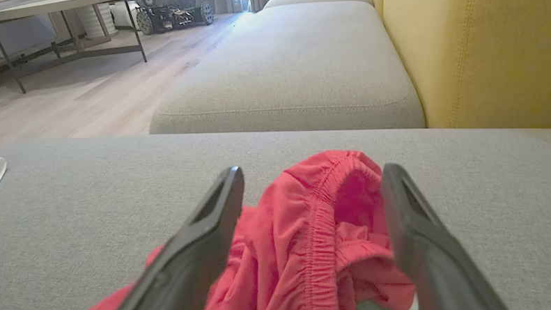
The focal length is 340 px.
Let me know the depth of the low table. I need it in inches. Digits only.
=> 78.2
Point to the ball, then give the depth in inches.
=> Not in frame.
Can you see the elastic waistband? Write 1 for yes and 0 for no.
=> 1
